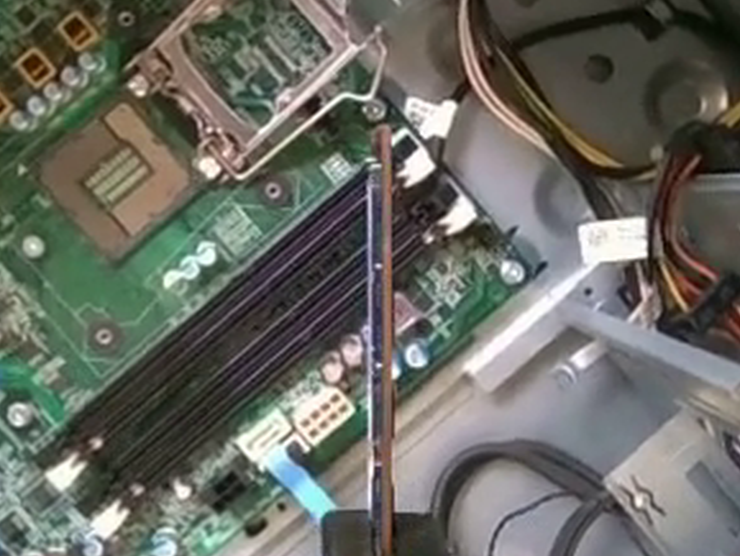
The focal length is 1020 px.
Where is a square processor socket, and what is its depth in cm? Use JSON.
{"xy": [113, 175], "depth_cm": 33.7}
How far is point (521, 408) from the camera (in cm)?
36.2
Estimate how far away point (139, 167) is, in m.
0.34
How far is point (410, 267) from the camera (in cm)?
34.2
